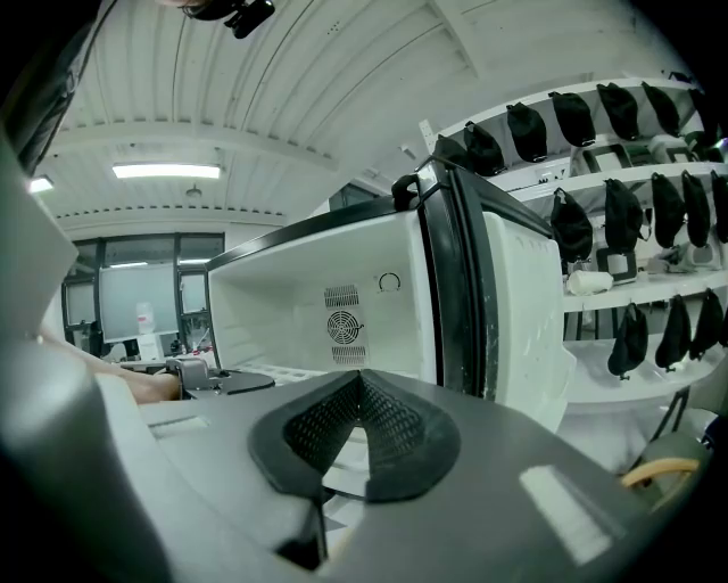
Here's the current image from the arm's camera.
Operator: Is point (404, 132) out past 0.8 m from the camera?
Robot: Yes.
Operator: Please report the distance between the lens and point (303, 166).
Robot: 2.03 m.
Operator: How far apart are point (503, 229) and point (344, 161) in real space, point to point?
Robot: 2.81 m.
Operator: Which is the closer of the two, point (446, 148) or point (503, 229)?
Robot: Point (503, 229).
